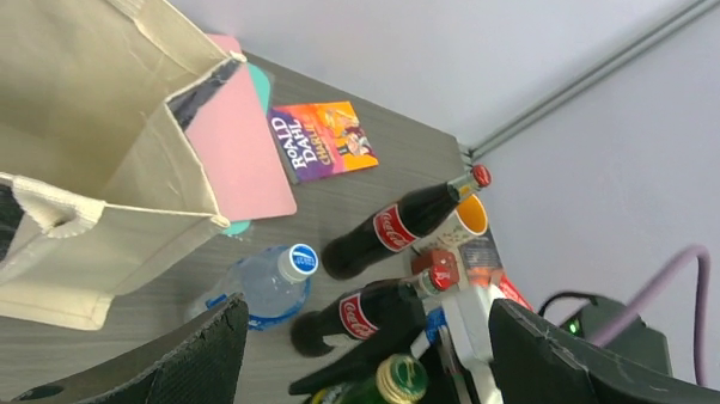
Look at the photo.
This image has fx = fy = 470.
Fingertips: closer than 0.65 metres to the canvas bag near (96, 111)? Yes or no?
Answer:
yes
